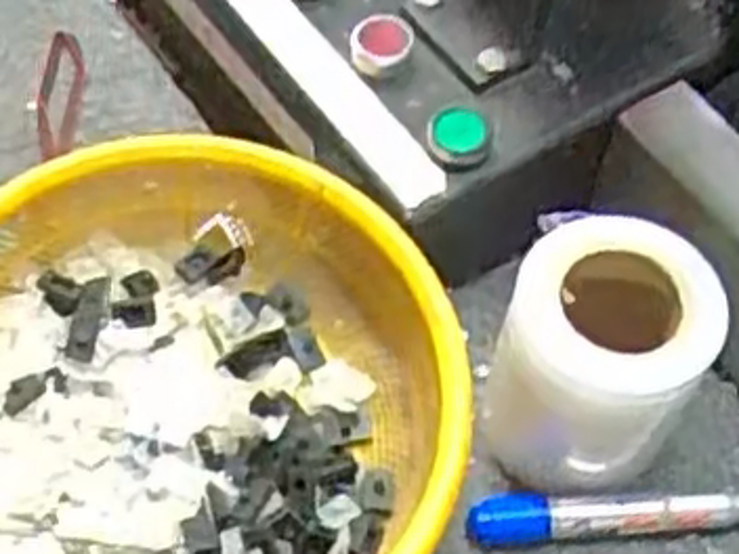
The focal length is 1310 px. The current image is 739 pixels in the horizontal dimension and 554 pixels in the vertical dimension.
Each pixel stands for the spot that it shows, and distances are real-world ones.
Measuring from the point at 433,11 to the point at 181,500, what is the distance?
247mm

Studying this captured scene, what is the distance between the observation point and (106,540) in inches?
20.92

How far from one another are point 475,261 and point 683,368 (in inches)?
5.25

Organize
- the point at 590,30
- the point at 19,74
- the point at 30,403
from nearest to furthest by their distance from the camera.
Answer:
the point at 30,403 < the point at 590,30 < the point at 19,74

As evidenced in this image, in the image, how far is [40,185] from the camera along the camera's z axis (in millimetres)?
542

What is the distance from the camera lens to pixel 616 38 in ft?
2.00

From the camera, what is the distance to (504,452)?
56.9 centimetres

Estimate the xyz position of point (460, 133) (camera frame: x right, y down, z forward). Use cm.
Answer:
(3.7, -6.1, 57.0)

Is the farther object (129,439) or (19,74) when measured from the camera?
(19,74)

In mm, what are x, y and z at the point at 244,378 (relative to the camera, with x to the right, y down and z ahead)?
(-55, 44, 572)

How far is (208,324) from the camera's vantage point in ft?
1.91

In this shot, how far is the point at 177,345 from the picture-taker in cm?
57.4

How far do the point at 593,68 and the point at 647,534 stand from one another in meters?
0.20

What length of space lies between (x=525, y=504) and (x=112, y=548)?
17.6cm

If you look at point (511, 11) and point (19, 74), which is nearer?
point (511, 11)

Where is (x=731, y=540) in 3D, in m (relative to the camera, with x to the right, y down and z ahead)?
(0.150, 0.111, 0.578)

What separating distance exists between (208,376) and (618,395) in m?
0.17

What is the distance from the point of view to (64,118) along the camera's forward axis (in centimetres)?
68.5

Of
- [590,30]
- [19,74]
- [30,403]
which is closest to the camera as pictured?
[30,403]

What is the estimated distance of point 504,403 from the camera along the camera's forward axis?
561 millimetres

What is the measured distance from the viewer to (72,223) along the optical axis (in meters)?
0.57

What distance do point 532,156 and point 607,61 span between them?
2.17 inches

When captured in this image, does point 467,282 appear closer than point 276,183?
No
